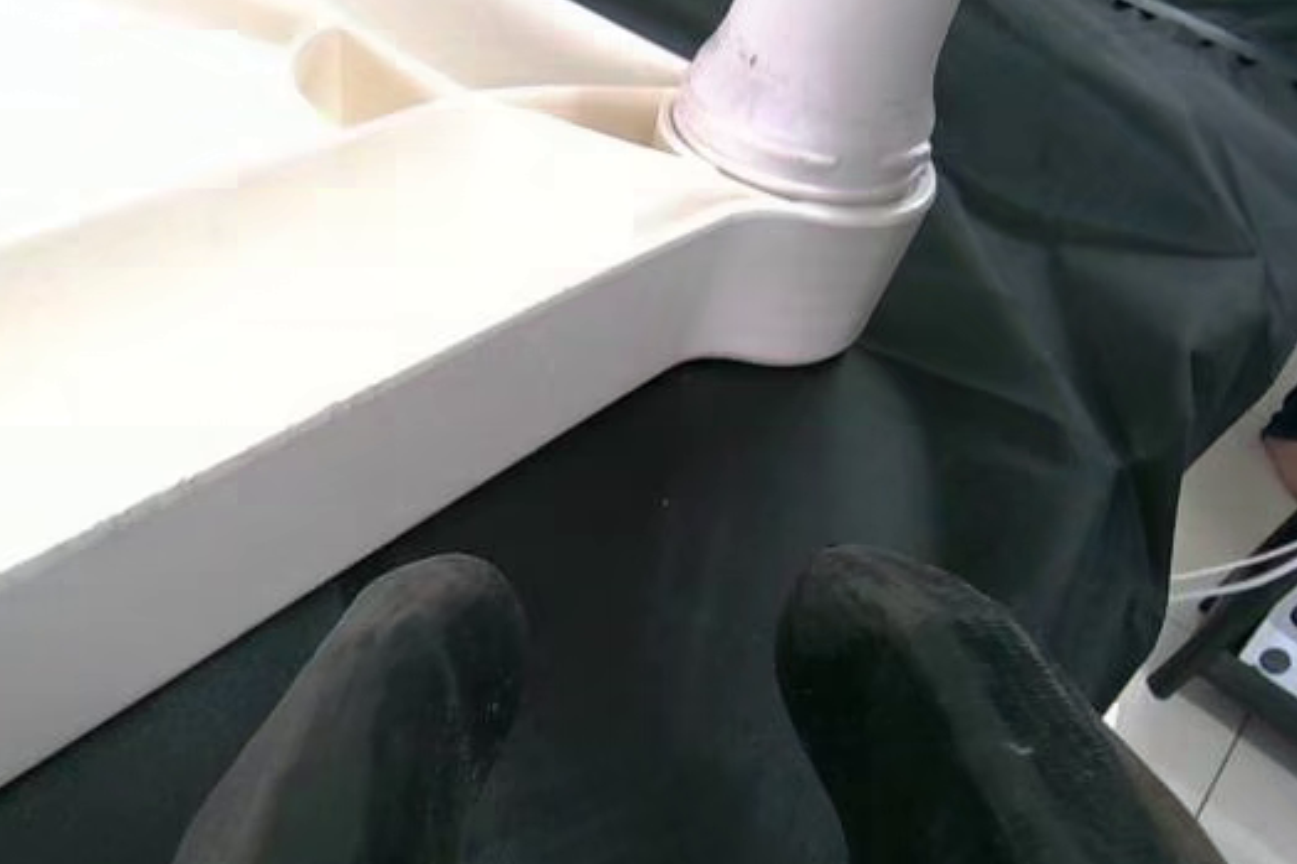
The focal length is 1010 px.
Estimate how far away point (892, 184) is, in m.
0.18
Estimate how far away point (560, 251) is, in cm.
15.6
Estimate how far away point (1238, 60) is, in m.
0.34
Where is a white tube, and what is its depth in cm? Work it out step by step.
Location: (810, 92)
Endpoints: (715, 35), (932, 86)
Apparent span = √((932 - 715)² + (86 - 35)²) = 223 px
Real span ≈ 3.9 cm
Depth = focal length · real span / apparent span = 1010 · 3.9 / 223 = 17.7 cm
